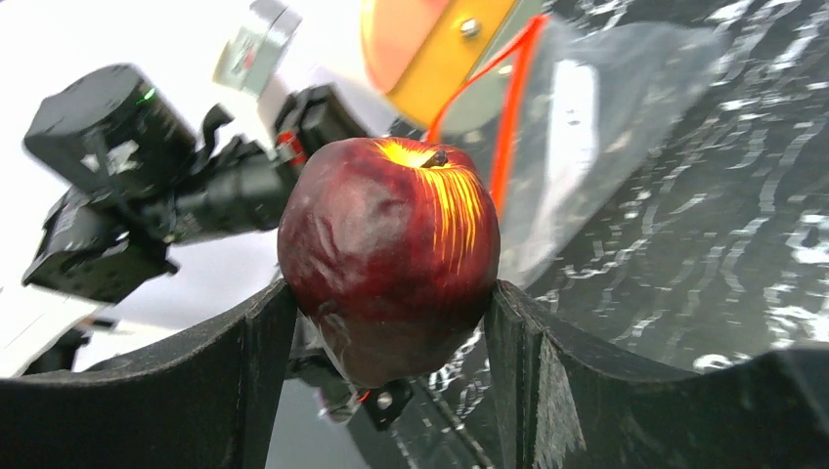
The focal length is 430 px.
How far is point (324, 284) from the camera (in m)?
0.118
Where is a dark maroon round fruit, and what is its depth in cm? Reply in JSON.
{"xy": [391, 254], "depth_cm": 11.1}
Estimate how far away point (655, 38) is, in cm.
45.4
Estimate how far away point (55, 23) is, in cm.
48.4
